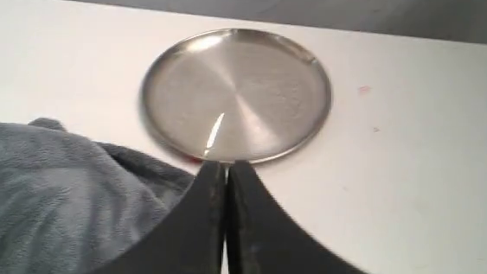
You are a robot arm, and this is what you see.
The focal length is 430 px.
Camera-to-towel at pixel (45, 203) range?

36.0 cm

Measure the sideways offset of the towel at pixel (45, 203) from the jaws.

left 14.6 cm

